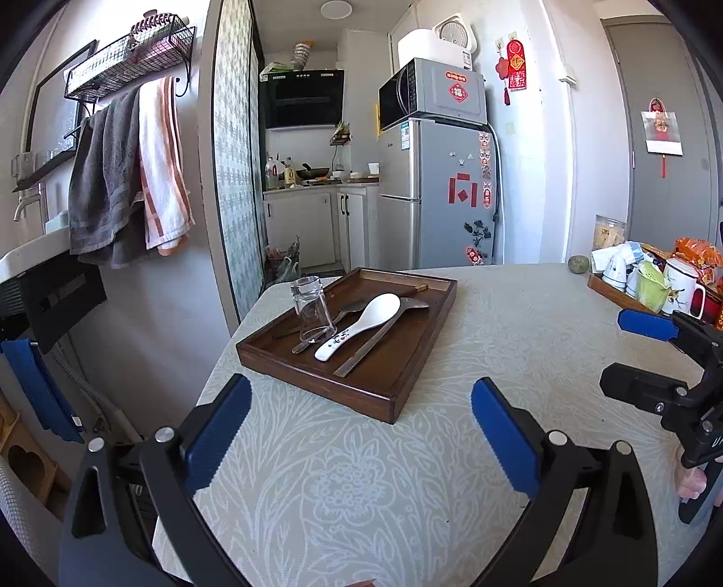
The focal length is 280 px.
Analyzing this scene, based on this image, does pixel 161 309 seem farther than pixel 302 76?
No

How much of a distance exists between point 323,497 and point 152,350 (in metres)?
0.818

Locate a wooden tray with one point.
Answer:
[384, 389]

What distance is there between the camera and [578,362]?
24.4 centimetres

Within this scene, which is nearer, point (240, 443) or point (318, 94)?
point (240, 443)

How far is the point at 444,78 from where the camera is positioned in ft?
2.471

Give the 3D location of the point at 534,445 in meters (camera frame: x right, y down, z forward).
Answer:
(0.052, 0.044, 0.062)

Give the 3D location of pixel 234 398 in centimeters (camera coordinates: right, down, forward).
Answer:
(-4.7, 3.7, 9.1)

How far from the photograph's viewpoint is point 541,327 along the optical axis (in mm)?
322

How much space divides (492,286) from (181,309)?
2.506 feet

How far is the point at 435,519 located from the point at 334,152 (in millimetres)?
2700

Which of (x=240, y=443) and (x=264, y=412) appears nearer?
(x=240, y=443)

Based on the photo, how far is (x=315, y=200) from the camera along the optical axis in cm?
208.3

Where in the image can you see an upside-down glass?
(312, 312)

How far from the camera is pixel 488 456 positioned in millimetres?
165

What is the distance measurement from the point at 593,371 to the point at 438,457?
21.7cm

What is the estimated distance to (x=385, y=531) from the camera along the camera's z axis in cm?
12.2

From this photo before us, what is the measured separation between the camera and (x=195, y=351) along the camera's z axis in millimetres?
719

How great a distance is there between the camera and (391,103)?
96.5 cm

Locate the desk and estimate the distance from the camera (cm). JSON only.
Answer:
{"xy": [520, 325], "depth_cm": 33.2}
